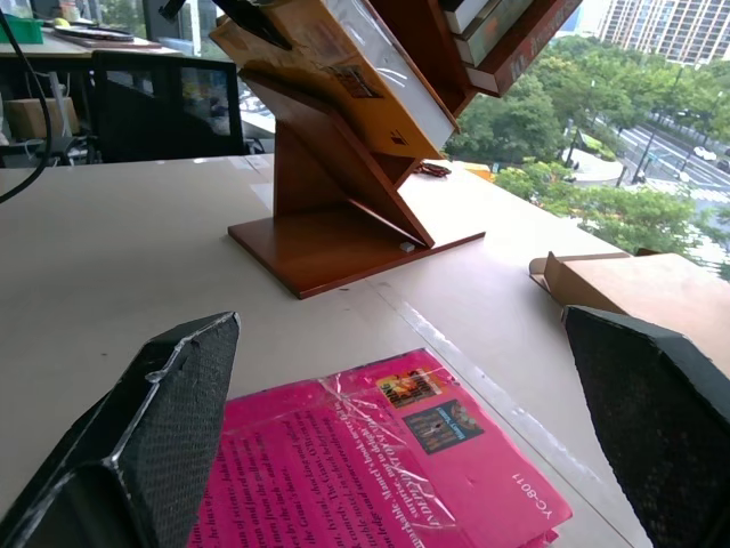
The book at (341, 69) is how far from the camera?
12.5 inches

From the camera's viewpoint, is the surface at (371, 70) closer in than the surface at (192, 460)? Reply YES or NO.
NO

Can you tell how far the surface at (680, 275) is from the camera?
17.3 inches

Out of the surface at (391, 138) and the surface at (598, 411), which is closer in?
the surface at (598, 411)

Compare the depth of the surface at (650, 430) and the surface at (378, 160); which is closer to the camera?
the surface at (650, 430)

